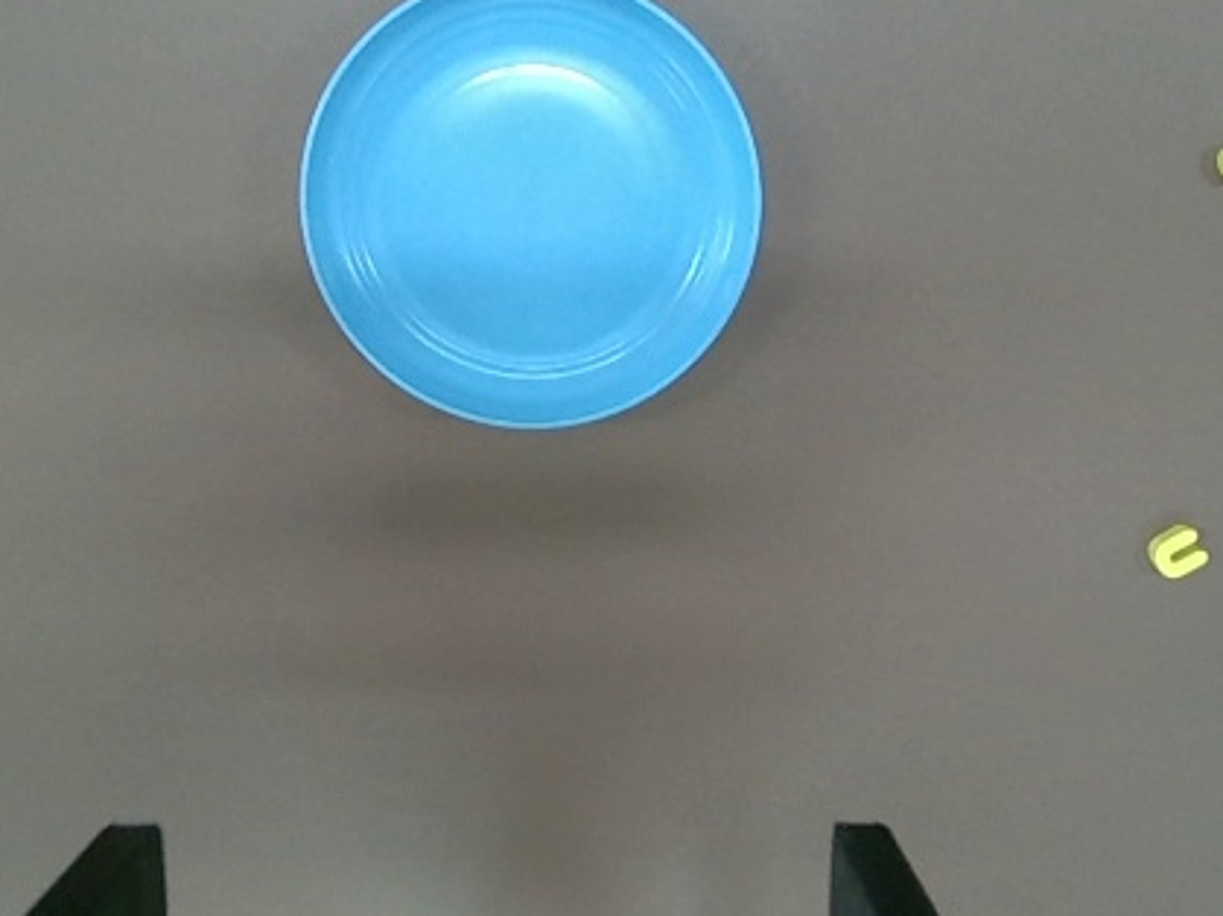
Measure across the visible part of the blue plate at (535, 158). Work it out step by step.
Physical size ≈ 19.7 cm
Edges: (302, 198), (760, 198)
Size in pixels = 760 − 302 = 458 px
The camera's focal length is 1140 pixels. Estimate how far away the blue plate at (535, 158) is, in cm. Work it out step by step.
Depth = focal length × physical size ÷ size in pixels = 1140 × 19.7 ÷ 458 = 49.0 cm
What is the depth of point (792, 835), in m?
0.625
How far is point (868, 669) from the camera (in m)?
0.591
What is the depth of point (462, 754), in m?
0.603
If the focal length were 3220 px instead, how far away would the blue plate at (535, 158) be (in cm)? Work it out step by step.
Depth = focal length × physical size ÷ size in pixels = 3220 × 19.7 ÷ 458 = 138.5 cm
